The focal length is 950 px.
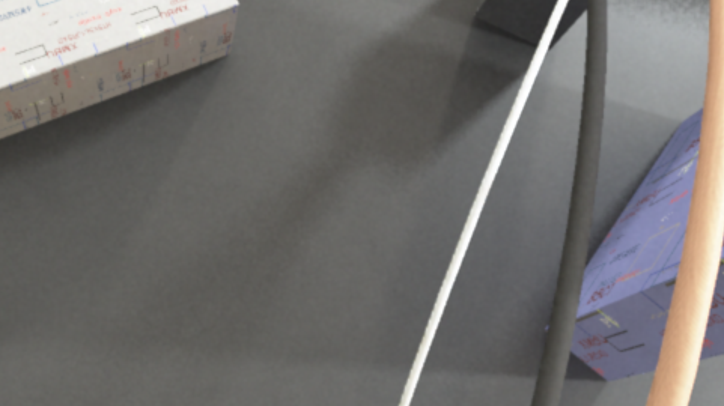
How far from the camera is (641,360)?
588 millimetres

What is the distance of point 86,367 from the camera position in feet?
1.914

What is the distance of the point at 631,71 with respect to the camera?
0.724 metres

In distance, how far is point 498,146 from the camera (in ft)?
1.124

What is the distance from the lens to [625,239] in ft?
2.052
